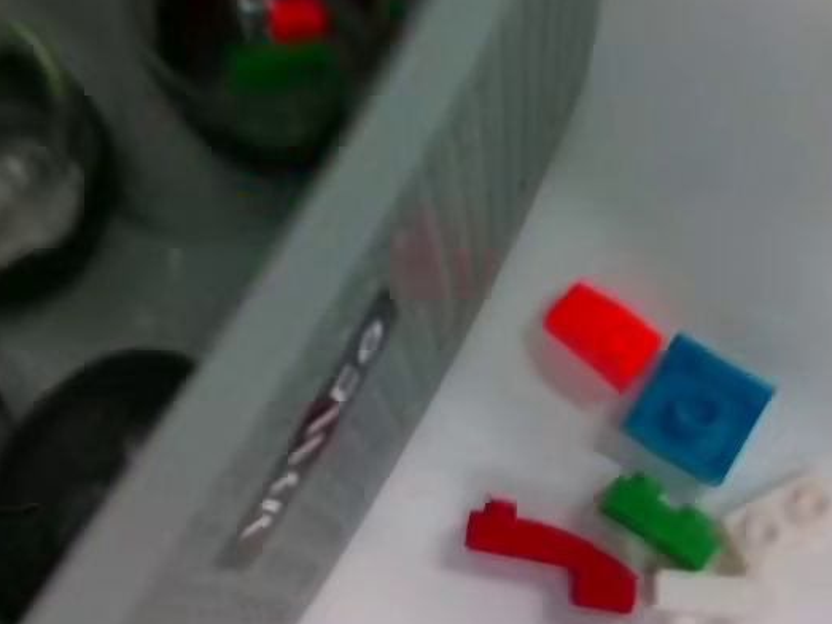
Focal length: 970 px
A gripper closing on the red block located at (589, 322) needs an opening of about 2.1 cm.
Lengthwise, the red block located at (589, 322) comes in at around 3.2 cm.
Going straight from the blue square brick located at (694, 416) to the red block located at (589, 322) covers 4.0 cm.
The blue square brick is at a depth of 27.6 cm.
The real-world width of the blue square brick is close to 3.1 cm.
